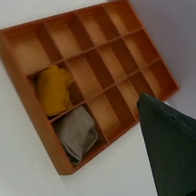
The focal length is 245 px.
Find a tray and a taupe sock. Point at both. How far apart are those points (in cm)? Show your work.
Tray: at (17, 30), depth ≈ 44.2 cm
Taupe sock: at (78, 132), depth ≈ 41.2 cm
Offset across the image ≈ 20.8 cm
Depth offset = 44.2 - 41.2 = 3.0 cm
Straight-line distance = √(offset across the image² + depth offset²) = √(20.8² + 3.0²) = 21.0 cm
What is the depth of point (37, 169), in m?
0.398
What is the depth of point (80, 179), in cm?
42.4
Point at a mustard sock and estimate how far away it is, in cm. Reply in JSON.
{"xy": [52, 89], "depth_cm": 41.9}
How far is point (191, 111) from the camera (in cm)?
55.9
